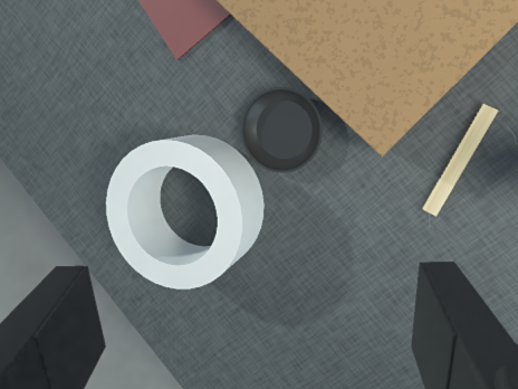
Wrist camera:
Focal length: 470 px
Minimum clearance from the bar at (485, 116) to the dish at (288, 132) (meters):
0.09
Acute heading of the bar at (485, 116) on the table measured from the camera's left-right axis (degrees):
66
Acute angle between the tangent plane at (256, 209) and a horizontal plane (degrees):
90
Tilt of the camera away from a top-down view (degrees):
23
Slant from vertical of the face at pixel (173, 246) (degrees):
0
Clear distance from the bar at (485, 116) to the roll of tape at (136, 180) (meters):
0.12
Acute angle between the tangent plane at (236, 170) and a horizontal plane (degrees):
90
